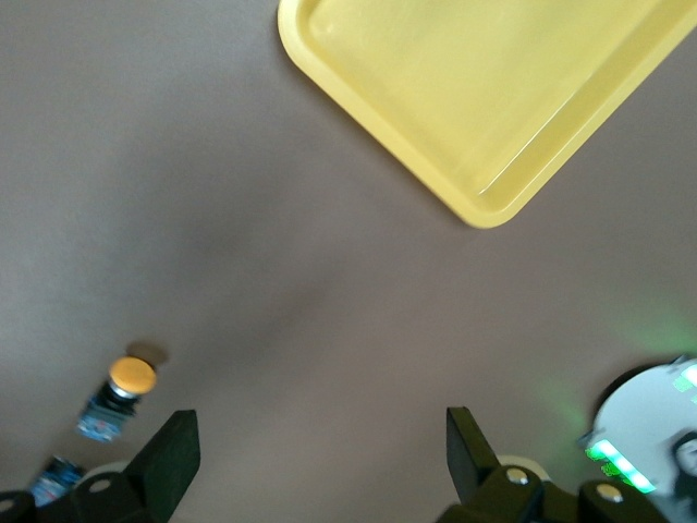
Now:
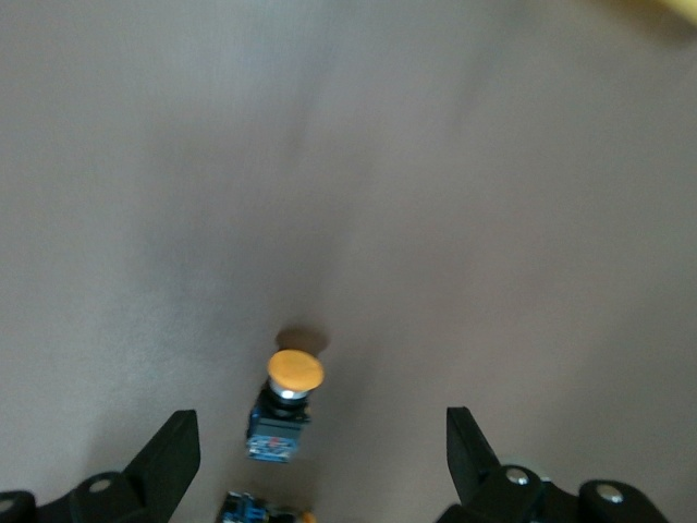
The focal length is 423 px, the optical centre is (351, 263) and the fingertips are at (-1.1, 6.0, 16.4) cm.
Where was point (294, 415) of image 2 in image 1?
[123, 409]
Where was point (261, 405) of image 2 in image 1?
[99, 395]
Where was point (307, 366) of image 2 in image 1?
[143, 375]
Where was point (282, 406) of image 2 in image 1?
[115, 400]
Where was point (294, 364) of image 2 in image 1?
[133, 371]
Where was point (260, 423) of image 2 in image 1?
[94, 408]
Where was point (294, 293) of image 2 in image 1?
[149, 318]
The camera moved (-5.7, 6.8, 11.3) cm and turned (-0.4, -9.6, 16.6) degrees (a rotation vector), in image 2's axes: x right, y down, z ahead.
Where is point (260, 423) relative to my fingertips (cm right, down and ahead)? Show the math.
In image 1: (94, 408)
Lens distortion: small, but there's too little parallax to triangulate reliably
Depth by eye: about 29.2 cm
Right of the camera = (x - centre x) * depth / focal length = (260 - 351) * 29.2 / 423 = -6.3 cm
Down from the camera = (y - centre y) * depth / focal length = (423 - 263) * 29.2 / 423 = 11.0 cm
From the fingertips = (right, down, depth) - fingertips = (-6.3, 11.0, 29.2) - (-1.1, 6.0, 16.4) = (-5.2, 5.0, 12.8) cm
Between the fingers? no
